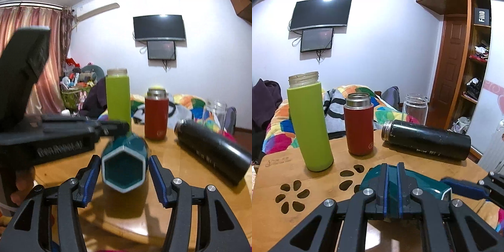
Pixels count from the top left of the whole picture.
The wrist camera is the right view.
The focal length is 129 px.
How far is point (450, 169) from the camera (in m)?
0.256
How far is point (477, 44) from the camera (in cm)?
106.4
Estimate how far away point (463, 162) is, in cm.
28.2
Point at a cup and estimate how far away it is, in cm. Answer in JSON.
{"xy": [423, 183], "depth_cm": 11.3}
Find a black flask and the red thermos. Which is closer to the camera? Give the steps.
Black flask: pixel (427, 139), depth ≈ 27.0 cm
Red thermos: pixel (358, 127), depth ≈ 23.9 cm
Comparison: 23.9 < 27.0
Closer: red thermos
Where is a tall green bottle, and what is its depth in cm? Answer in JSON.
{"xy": [310, 125], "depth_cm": 17.4}
